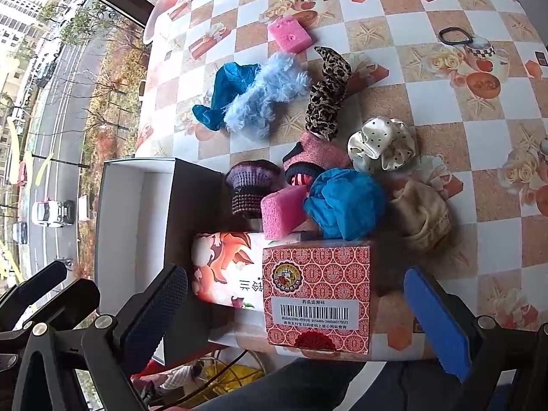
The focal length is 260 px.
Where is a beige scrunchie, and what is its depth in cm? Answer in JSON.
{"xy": [385, 144], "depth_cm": 25.8}
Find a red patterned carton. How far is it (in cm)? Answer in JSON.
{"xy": [316, 285], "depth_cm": 16.9}
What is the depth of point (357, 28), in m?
0.34
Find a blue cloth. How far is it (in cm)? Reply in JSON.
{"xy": [345, 201], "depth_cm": 22.8}
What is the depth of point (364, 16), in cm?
33.3
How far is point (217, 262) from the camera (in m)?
0.30
